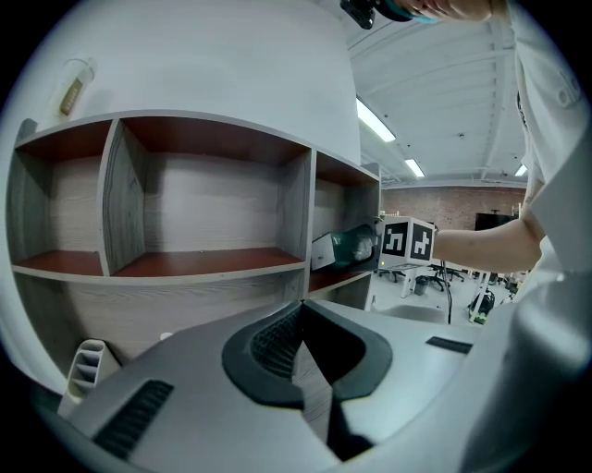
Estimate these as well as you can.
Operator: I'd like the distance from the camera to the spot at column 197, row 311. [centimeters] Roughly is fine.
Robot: 26 centimeters.
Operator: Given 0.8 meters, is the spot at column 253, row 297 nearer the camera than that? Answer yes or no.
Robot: Yes.
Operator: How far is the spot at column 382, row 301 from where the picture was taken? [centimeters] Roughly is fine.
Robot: 183 centimeters.
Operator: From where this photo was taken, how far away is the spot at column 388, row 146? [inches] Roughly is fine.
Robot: 112 inches.
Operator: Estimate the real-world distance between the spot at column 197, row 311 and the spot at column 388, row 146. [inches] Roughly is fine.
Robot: 172 inches.
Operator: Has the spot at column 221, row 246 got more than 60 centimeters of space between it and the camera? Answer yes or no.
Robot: No.
